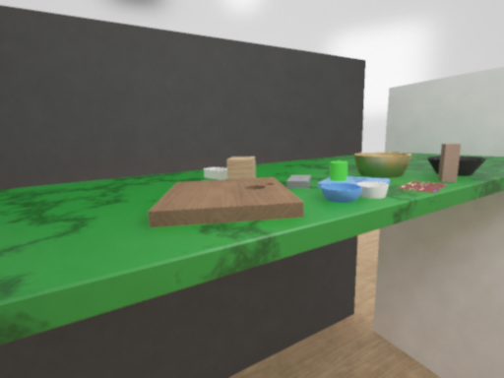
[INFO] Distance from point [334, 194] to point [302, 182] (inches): 4.5
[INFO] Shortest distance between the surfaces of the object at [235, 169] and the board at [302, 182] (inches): 2.8
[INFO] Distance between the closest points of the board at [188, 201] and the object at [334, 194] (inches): 1.9
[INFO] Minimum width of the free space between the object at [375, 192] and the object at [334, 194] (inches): 0.2
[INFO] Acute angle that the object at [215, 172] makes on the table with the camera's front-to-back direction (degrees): 42
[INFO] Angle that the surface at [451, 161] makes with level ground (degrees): 90
